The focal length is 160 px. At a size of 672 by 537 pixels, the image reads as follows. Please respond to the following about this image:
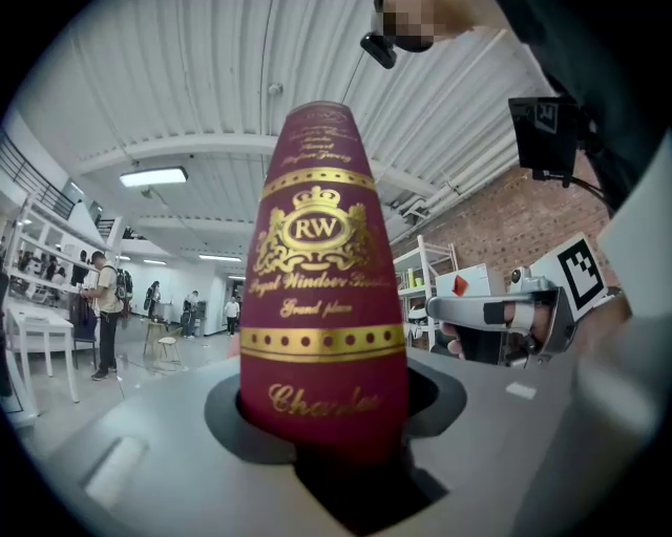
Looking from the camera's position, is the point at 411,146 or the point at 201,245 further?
the point at 201,245

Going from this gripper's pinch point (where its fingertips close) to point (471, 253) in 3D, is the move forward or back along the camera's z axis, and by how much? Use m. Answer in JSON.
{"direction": "forward", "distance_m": 1.437}

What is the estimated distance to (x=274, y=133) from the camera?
4.218ft

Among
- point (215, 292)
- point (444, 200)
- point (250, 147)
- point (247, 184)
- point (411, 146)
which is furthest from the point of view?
point (215, 292)

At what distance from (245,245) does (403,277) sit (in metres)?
4.007

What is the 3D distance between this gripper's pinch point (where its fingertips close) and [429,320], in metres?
1.647

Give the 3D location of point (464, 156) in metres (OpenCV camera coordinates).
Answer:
(1.609, -1.366, 1.375)

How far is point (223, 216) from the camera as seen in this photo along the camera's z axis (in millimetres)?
2643

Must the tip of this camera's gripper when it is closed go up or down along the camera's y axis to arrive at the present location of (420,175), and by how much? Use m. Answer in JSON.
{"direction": "up", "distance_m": 1.293}

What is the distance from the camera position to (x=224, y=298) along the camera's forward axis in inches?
203.78

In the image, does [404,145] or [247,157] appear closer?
[404,145]

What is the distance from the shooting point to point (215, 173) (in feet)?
5.425

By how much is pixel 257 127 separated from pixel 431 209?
226.0 cm

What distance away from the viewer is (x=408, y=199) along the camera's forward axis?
2.256 m

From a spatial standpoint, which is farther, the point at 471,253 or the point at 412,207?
the point at 412,207

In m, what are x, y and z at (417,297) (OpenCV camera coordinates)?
(1.313, 0.472, 2.300)

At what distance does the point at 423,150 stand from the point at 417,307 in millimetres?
1838

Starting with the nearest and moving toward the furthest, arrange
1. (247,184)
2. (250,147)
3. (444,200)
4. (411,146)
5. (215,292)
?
(250,147), (411,146), (444,200), (247,184), (215,292)

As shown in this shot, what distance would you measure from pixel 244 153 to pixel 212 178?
2.359 ft

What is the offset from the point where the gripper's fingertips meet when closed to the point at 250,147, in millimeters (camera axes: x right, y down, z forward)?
(-817, -1224, 1105)

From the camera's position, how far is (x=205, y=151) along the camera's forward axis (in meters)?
1.137

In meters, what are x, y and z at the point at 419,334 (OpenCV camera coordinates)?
(0.891, 0.696, 1.461)

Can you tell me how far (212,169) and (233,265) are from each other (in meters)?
3.999

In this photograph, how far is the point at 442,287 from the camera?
4.358ft

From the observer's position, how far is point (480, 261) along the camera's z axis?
1440 mm

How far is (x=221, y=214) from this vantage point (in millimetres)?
2577

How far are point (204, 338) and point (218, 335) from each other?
84.1 centimetres
